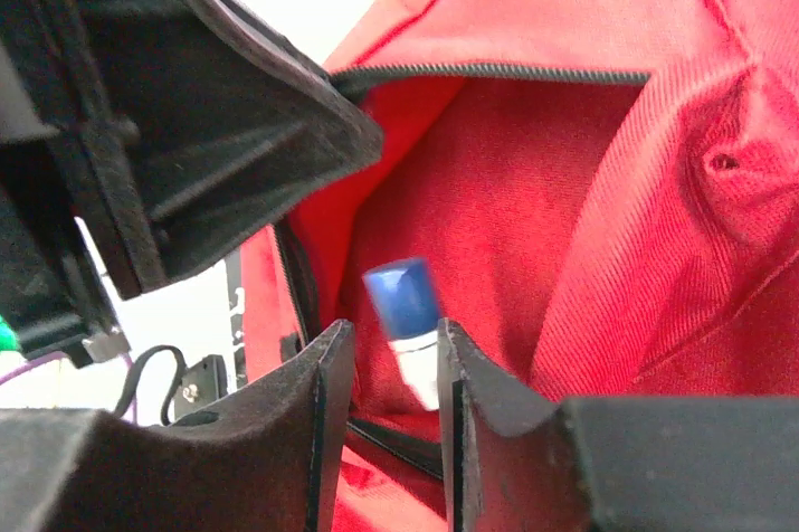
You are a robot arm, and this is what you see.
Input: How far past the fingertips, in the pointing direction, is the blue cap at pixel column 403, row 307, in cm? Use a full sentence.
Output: Looking down the gripper's axis, the fingertips are behind the blue cap at pixel column 403, row 307 by 0.9 cm.
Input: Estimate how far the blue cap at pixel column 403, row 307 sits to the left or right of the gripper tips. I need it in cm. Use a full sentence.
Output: The TCP must translate sideways to align with the blue cap at pixel column 403, row 307, by 0.3 cm to the right.
